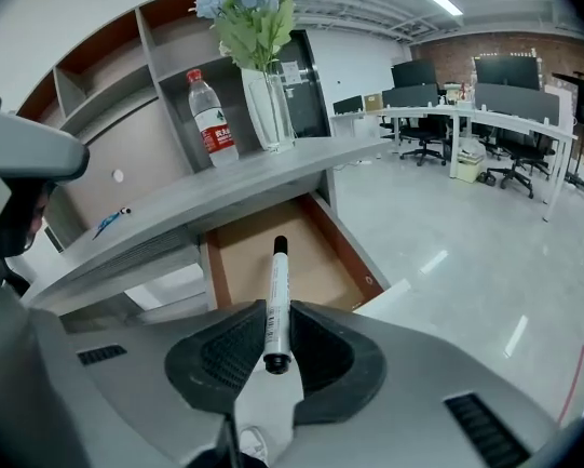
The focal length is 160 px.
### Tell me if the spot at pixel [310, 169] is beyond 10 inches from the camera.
No.

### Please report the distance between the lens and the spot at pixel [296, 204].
Around 12.2 inches.

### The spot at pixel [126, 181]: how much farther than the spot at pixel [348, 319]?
12.2 inches, approximately.

